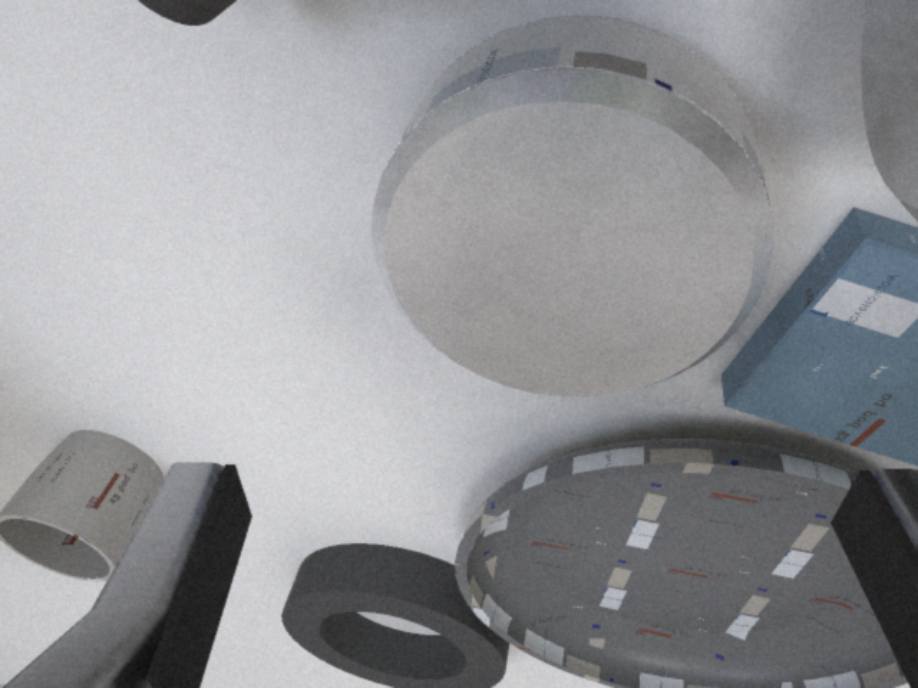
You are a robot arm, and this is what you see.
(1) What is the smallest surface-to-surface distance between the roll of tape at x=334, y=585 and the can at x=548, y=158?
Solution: 0.162 m
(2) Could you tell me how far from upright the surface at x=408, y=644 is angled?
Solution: 0 degrees
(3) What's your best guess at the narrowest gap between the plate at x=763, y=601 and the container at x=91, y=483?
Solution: 0.139 m
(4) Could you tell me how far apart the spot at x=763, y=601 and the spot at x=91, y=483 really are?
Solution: 0.281 m
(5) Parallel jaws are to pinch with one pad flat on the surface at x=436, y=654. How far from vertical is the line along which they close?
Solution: 90 degrees
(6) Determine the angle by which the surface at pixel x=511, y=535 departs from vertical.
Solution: 66 degrees
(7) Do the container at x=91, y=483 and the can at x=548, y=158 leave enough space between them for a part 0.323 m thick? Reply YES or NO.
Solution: NO
